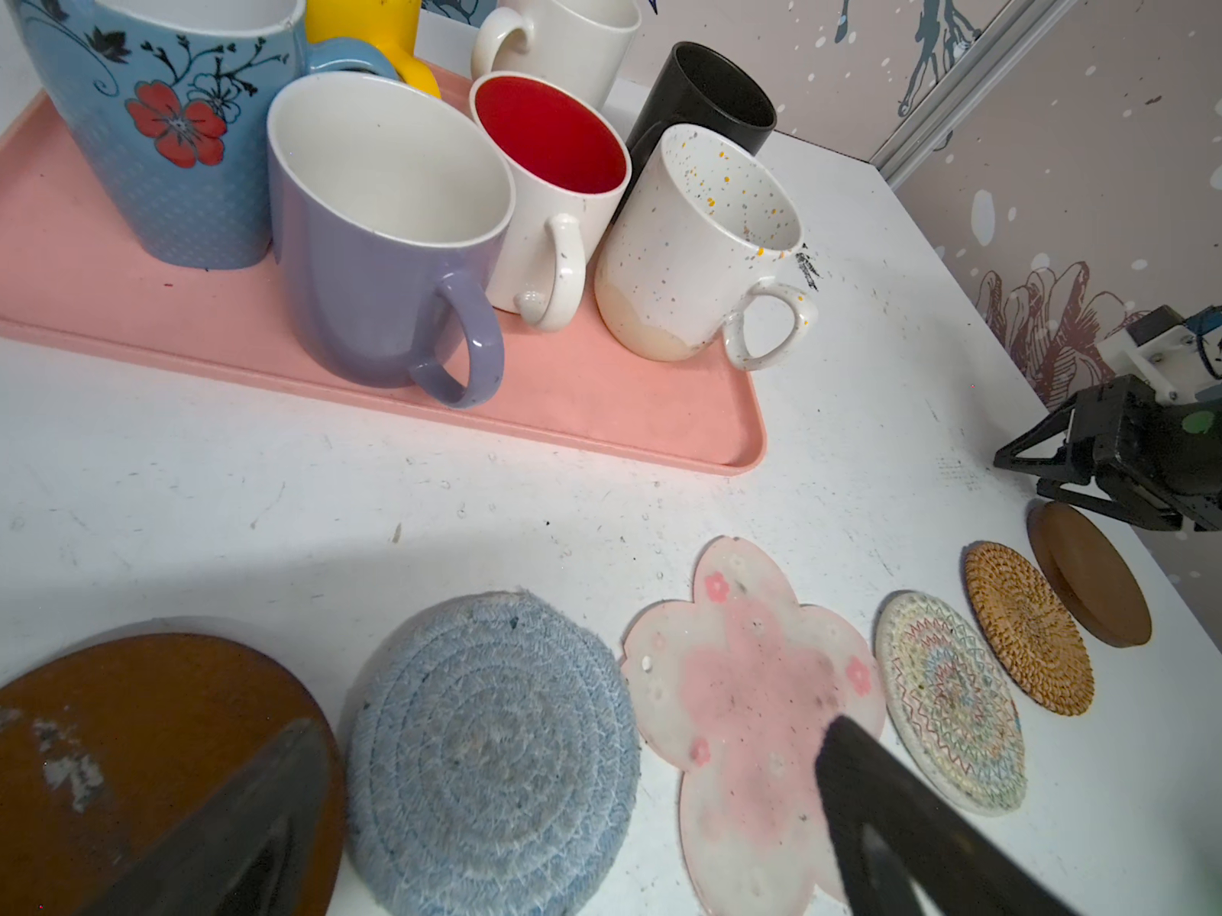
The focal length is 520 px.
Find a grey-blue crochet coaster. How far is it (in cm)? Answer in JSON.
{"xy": [492, 758], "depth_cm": 18.3}
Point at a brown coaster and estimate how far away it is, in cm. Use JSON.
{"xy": [1022, 615], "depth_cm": 35.2}
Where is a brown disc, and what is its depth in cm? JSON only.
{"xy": [44, 790], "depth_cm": 13.4}
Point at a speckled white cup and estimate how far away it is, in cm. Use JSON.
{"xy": [701, 237], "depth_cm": 24.5}
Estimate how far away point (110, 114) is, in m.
0.163
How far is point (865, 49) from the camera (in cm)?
60.3
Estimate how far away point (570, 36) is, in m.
0.280
